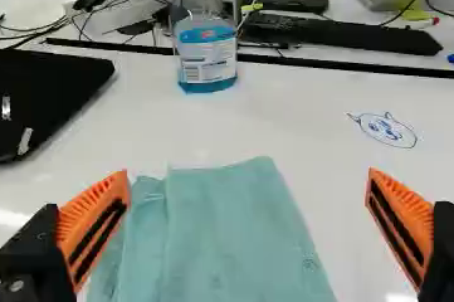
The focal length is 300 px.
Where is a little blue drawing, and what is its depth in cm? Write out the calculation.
Position in the image: (385, 128)
Endpoints: (363, 113), (413, 146)
Size in pixels = sqrt((413 - 363)^2 + (146 - 113)^2) = 60 px
Real size: about 8.9 cm
Depth = focal length * real size / size in pixels = 300 * 8.9 / 60 = 44.5 cm
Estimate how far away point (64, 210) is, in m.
0.136
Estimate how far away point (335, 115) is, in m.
0.490
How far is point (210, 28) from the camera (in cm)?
48.2
